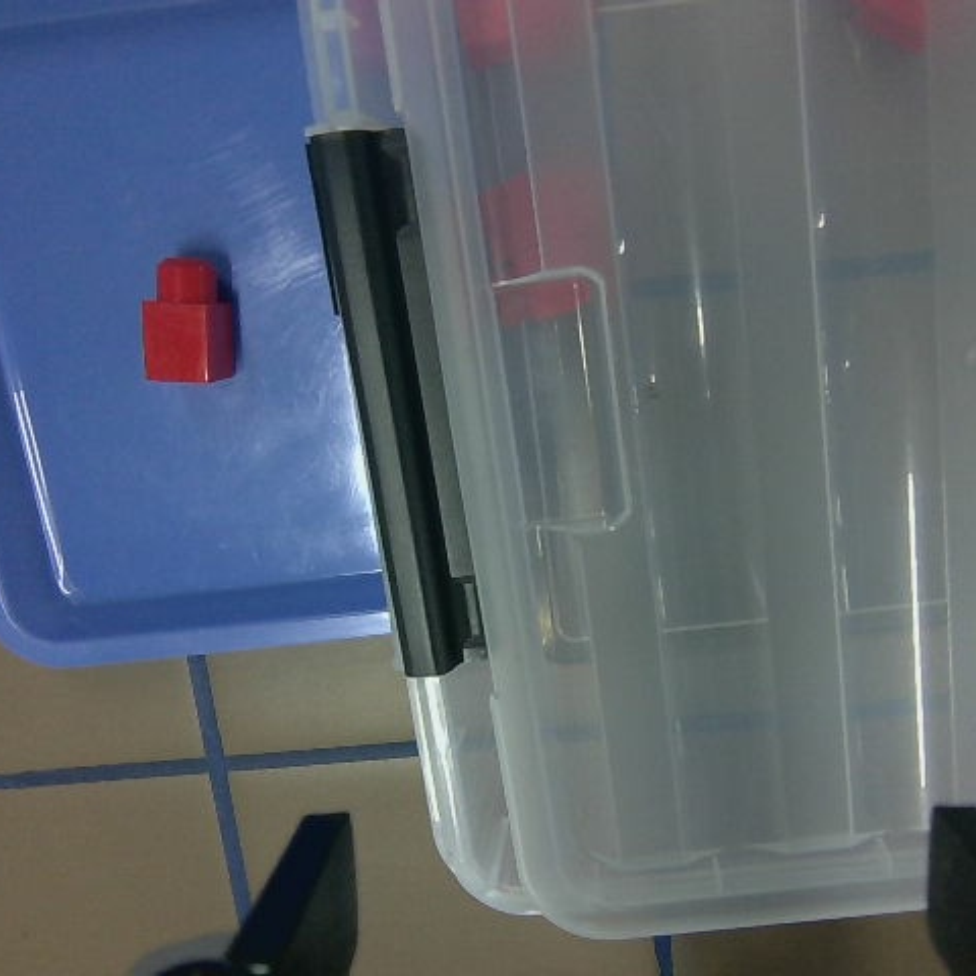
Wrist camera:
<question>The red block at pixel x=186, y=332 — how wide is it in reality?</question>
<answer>41 mm</answer>
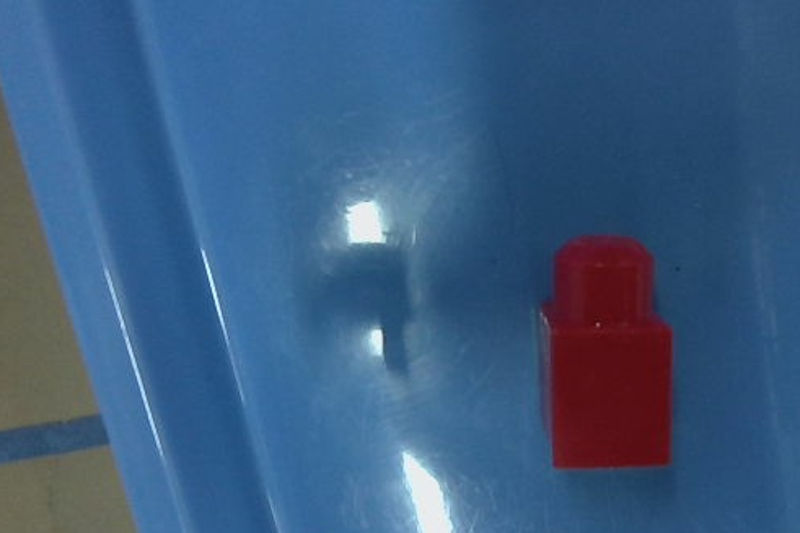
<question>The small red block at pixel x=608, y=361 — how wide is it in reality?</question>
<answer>32 mm</answer>
